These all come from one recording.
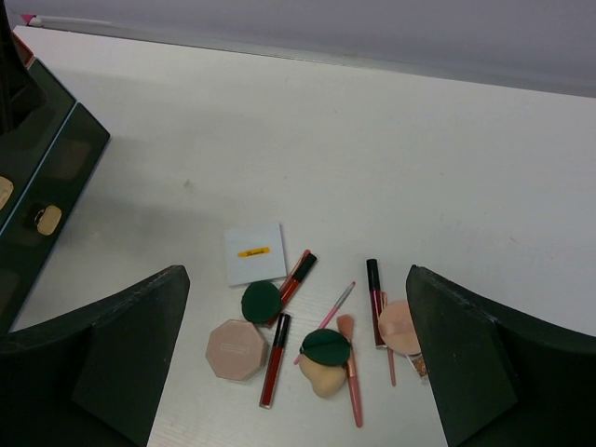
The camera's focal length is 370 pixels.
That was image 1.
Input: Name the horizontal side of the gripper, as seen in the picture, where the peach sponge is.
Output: right
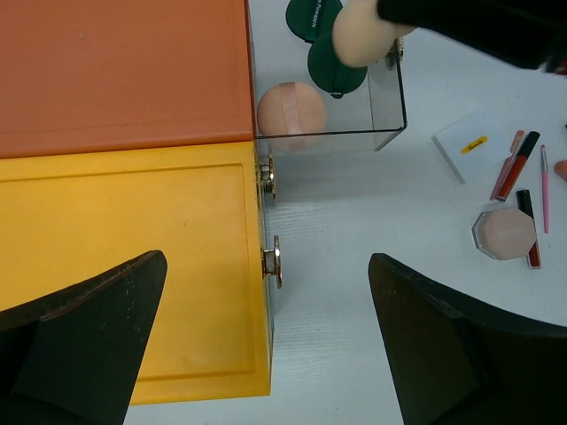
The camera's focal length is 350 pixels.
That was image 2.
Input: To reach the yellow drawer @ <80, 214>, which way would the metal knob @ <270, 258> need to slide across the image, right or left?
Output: left
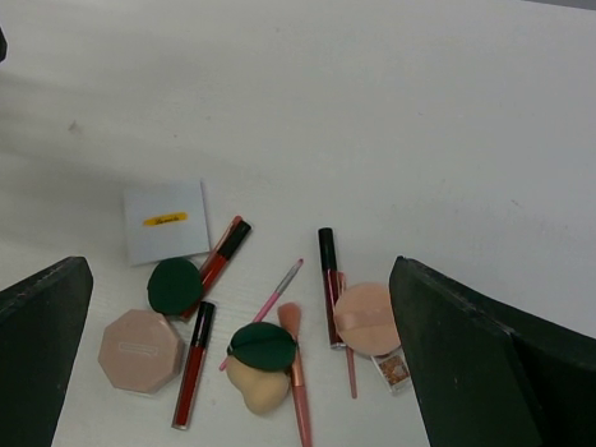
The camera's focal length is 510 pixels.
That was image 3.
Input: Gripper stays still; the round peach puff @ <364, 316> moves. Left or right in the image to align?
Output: left
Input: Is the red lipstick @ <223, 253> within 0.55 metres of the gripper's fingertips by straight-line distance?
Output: Yes.
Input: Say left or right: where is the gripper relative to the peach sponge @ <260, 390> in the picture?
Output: left
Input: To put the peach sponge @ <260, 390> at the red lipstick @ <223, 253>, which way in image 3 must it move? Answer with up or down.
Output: up
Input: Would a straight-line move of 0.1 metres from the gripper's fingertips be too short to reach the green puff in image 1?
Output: Yes.
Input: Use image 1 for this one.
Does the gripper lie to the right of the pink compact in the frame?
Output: Yes.
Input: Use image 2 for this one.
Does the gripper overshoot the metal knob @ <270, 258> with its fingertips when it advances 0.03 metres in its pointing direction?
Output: No.
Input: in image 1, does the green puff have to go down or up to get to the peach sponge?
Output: down
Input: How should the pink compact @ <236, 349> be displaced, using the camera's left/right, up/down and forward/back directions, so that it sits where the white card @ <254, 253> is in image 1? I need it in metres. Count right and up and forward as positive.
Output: 0.014, 0.102, 0.062
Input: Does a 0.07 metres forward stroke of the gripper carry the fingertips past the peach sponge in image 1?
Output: Yes.
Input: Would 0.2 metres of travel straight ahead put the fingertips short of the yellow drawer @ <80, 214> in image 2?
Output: No.
